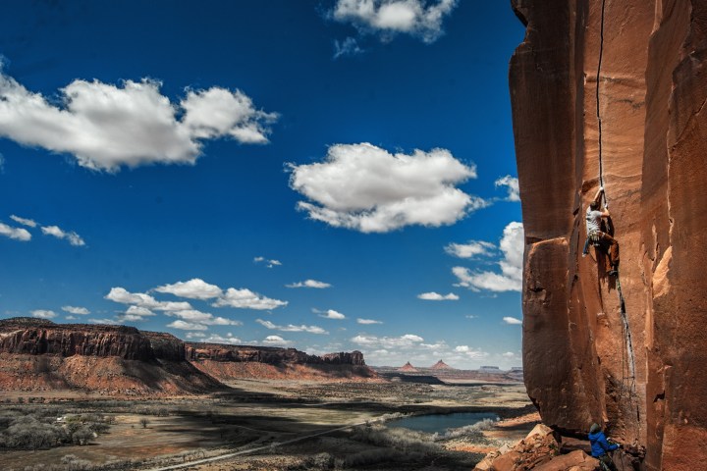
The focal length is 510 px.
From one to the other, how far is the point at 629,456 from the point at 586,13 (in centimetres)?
907

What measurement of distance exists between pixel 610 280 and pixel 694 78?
5.33 metres

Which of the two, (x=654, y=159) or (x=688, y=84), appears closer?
(x=688, y=84)

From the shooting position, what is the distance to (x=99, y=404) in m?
78.1

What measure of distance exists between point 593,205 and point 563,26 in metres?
4.95

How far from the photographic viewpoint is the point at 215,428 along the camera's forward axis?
52.8 meters

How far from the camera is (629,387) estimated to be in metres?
10.4

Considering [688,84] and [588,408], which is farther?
[588,408]

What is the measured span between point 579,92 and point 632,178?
2559 millimetres

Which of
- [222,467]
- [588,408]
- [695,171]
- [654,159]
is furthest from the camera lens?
[222,467]

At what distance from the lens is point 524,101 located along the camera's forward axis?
43.9 feet

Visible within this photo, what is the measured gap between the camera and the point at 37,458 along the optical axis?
3416 cm

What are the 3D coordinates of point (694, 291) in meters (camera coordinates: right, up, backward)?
(4.30, -0.71, -6.44)

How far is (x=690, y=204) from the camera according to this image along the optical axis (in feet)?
21.4

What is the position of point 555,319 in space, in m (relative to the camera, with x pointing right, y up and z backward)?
(5.21, -2.17, -13.21)

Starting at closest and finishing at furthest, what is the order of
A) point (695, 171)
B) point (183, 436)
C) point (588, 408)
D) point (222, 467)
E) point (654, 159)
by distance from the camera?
point (695, 171) → point (654, 159) → point (588, 408) → point (222, 467) → point (183, 436)

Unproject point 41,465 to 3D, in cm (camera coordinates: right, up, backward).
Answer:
(-1907, -1408, -3127)

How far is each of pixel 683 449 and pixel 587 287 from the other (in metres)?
5.39

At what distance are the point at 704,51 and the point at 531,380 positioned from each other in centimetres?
945

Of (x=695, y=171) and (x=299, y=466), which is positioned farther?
(x=299, y=466)

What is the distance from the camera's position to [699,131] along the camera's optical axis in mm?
6371

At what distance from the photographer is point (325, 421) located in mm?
63031

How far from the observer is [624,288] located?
34.1 feet
